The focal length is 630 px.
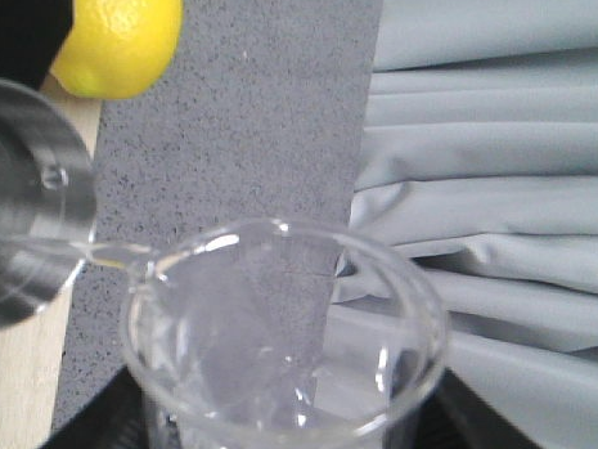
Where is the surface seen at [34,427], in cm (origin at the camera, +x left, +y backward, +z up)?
(13.6, -32.3, -10.4)

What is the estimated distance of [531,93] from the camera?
0.532m

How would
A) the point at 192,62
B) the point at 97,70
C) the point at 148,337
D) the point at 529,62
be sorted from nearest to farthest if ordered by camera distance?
1. the point at 148,337
2. the point at 97,70
3. the point at 192,62
4. the point at 529,62

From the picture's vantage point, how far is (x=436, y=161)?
1.908 feet

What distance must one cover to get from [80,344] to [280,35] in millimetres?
278

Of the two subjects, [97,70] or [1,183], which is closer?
[1,183]

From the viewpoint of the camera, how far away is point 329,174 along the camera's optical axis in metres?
0.581

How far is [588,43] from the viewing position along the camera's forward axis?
1.754ft

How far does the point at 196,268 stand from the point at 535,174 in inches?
19.12

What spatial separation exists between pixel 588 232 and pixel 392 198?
18.0 cm

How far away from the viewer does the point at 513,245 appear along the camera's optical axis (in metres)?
0.515

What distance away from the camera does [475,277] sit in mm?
539

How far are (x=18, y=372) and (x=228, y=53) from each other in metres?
0.251

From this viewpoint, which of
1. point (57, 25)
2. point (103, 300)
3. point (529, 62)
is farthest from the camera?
point (529, 62)

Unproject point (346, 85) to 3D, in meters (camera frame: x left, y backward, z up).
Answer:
(-0.044, -0.587, 0.129)

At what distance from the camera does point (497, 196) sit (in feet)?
1.772

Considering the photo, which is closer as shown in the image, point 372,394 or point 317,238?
point 317,238

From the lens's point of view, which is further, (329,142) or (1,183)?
(329,142)

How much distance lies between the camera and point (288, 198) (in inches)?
20.84

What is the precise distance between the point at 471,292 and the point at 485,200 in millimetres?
80

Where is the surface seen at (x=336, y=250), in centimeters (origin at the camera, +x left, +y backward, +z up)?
(-0.8, -13.5, -0.6)

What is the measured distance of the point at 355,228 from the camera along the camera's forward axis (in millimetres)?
624

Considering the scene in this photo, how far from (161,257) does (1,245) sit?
4.1 cm
